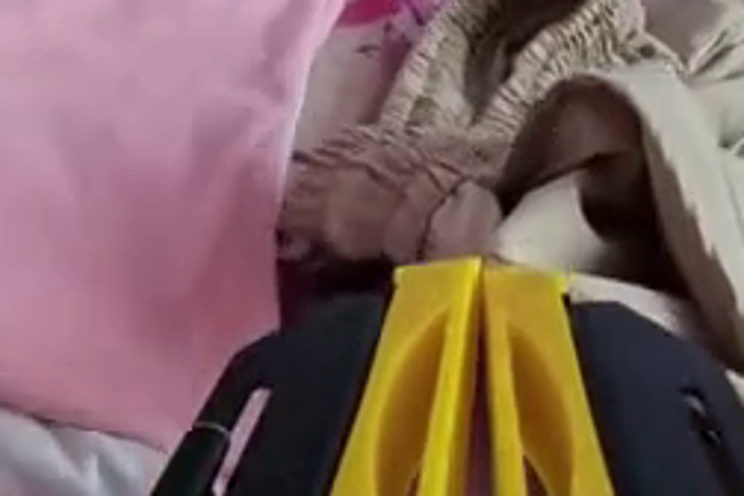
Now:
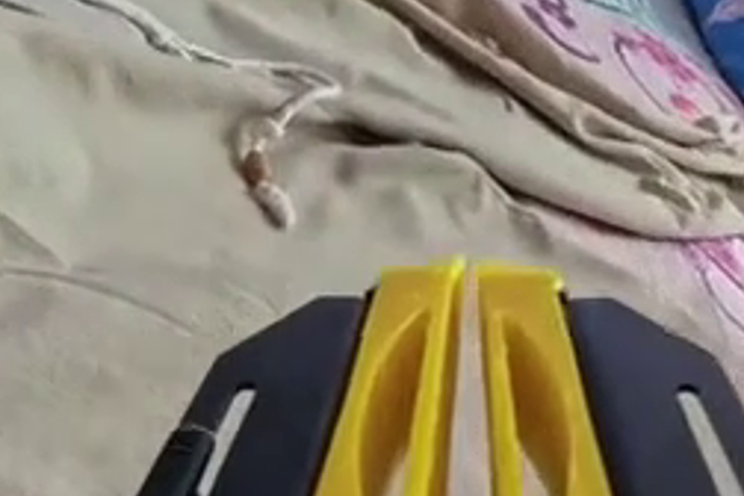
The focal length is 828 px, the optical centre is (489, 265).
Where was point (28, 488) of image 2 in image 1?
out of view
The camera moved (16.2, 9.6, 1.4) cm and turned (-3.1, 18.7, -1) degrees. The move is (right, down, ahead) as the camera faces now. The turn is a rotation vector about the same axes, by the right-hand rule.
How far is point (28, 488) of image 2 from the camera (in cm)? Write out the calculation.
In image 1: out of view, so can't triangulate
Estimated depth ≈ 21.3 cm
